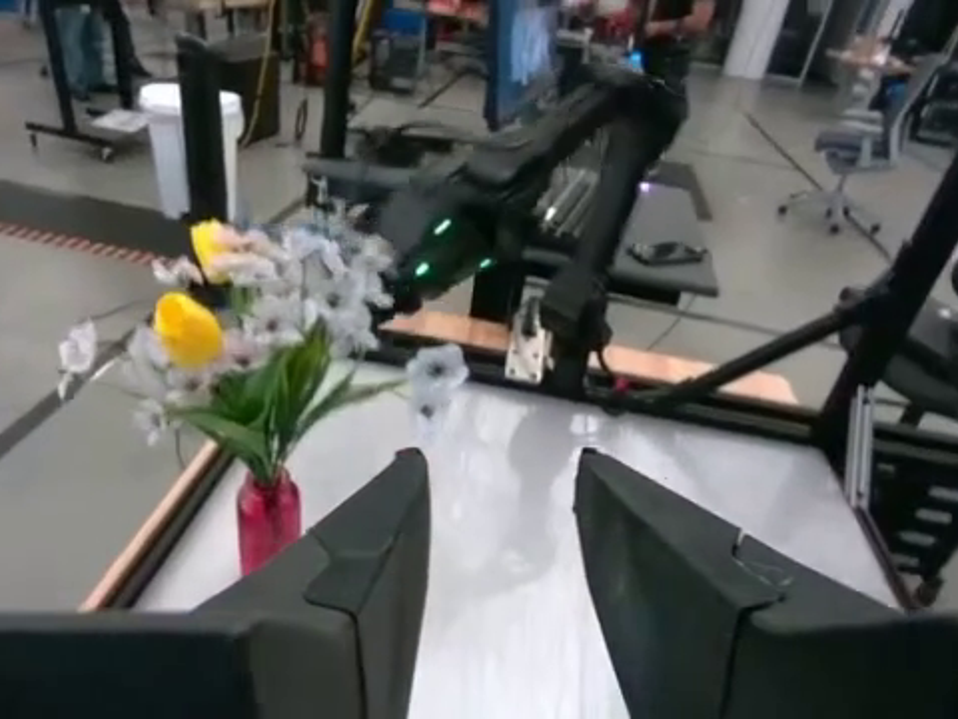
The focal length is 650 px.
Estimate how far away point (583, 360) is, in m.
0.887
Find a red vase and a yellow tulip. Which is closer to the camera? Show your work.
Red vase: at (266, 500), depth ≈ 52.5 cm
Yellow tulip: at (186, 326), depth ≈ 36.5 cm
Depths: 36.5 < 52.5
Closer to the camera: yellow tulip
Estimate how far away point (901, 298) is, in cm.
75.4
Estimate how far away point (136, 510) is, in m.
1.729
